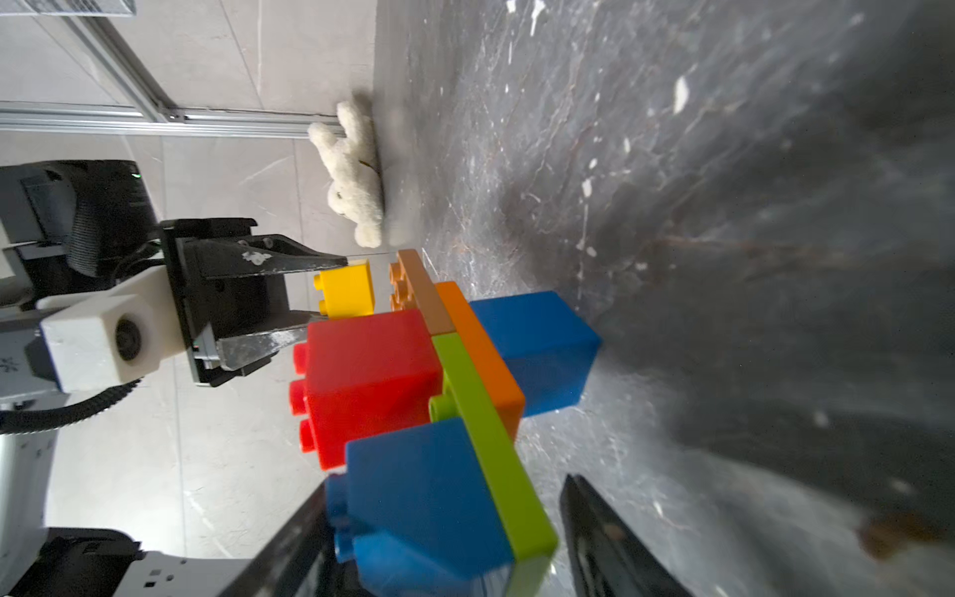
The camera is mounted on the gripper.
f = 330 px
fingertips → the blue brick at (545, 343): 0.051m.
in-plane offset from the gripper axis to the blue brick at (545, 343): 0.028m right, 0.024m up.
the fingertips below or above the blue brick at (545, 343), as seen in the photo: Below.
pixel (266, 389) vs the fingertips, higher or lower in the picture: Higher.
